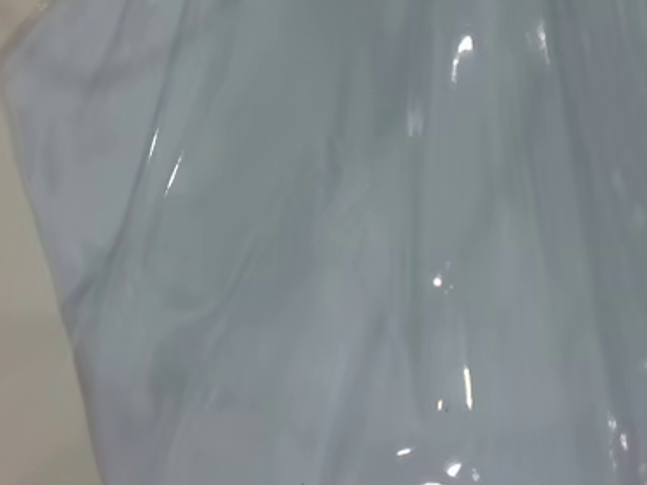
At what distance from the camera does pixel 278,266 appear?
Pixel 278,266 sits about 27.0 cm away.
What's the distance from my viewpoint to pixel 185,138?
It's 29.9 cm away.
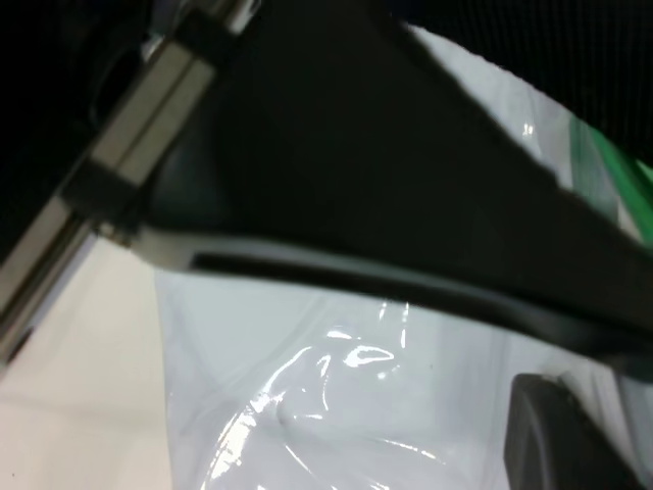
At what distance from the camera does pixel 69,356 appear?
Pixel 69,356 sits about 30.3 cm away.
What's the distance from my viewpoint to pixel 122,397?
It's 27.7 cm away.
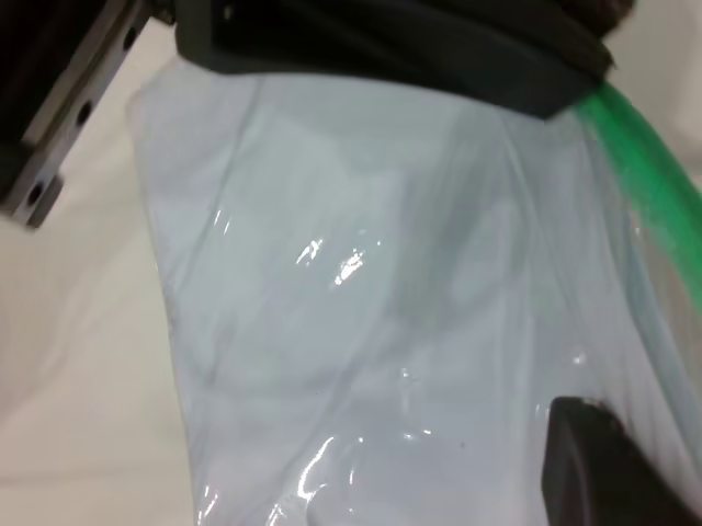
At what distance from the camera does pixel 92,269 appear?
Pixel 92,269 sits about 33.3 cm away.
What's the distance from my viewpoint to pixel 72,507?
It's 30.4 cm away.
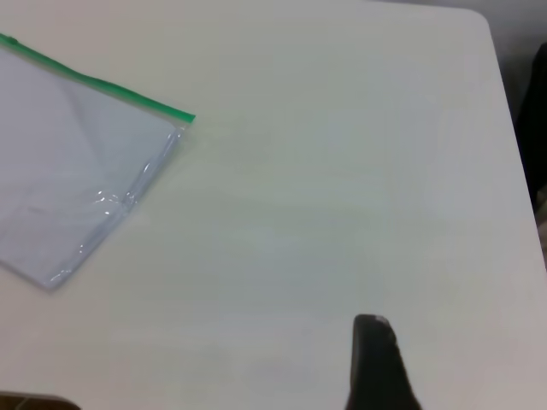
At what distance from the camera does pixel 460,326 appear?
Pixel 460,326 sits about 49.7 cm away.
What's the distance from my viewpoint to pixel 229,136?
It's 60.2 cm away.
